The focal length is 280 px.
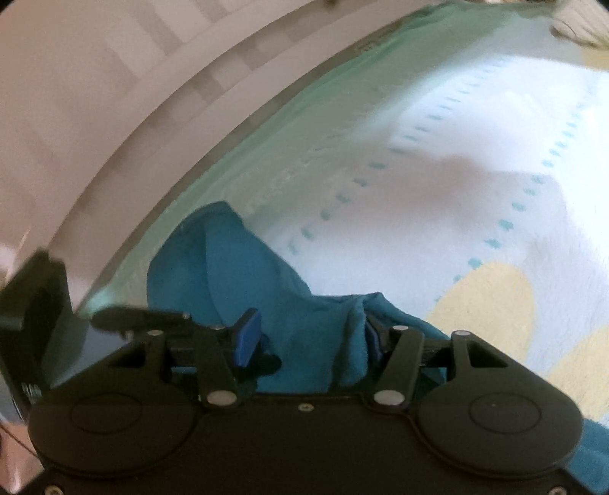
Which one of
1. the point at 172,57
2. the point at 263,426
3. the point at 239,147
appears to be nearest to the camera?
the point at 263,426

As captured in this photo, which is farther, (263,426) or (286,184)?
(286,184)

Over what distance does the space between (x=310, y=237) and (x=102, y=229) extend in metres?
0.551

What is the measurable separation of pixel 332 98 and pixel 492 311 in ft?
1.606

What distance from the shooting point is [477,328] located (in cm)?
14.3

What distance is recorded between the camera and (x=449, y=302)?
6.47 inches

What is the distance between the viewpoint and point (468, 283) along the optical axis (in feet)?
0.550

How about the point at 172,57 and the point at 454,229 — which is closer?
the point at 454,229

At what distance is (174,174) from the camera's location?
554mm

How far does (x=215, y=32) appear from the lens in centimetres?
42.3

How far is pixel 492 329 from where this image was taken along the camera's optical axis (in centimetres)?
13.8

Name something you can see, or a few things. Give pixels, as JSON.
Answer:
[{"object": "pants", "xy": [316, 335]}]

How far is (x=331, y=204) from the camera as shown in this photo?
0.308m

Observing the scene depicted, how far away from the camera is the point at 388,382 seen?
0.207 ft

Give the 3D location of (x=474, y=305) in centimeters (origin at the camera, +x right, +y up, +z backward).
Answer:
(10.2, -2.9, -15.4)

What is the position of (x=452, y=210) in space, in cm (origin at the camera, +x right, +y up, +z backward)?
(12.3, 4.2, -22.1)

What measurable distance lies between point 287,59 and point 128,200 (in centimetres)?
47.2

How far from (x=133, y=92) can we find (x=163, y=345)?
0.590 metres
